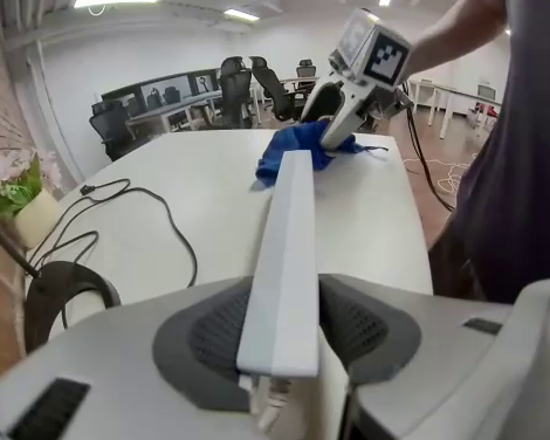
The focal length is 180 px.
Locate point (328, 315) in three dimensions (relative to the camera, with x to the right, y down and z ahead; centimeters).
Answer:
(3.0, 5.7, 9.8)

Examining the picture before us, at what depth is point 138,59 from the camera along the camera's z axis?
2102mm

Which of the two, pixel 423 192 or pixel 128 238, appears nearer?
pixel 128 238

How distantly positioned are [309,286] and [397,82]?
0.798 ft

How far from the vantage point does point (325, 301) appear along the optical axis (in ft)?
0.329

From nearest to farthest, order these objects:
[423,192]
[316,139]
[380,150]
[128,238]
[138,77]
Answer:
1. [128,238]
2. [316,139]
3. [380,150]
4. [423,192]
5. [138,77]

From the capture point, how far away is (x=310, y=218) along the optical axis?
0.421 ft

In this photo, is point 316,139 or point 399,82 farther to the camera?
point 316,139

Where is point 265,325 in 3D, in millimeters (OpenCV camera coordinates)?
(-6, 58, 92)

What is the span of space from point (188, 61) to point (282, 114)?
134.99 inches

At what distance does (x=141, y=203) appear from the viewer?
26.0 centimetres

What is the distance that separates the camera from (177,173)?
1.041 feet

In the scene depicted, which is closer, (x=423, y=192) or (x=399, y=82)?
(x=399, y=82)

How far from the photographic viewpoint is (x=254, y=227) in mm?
193

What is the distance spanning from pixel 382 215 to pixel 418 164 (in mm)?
2004

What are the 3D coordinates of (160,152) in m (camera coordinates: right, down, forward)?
(-0.333, -0.182, 0.438)

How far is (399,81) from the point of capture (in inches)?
5.67

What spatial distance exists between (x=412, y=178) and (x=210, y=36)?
547.5cm

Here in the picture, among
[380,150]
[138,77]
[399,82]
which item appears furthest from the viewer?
[138,77]

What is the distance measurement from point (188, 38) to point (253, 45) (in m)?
1.798

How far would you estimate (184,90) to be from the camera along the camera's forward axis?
10.392 feet

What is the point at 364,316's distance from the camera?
0.224 feet

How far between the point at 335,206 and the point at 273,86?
2139 millimetres
